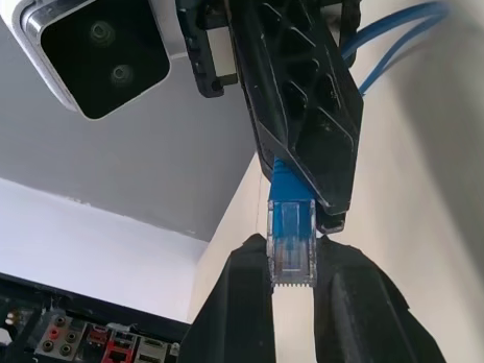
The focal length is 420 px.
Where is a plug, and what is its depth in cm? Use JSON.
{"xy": [291, 240], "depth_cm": 9.1}
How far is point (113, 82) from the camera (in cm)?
15.4
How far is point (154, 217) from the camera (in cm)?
92.6
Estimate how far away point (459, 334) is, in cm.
16.0
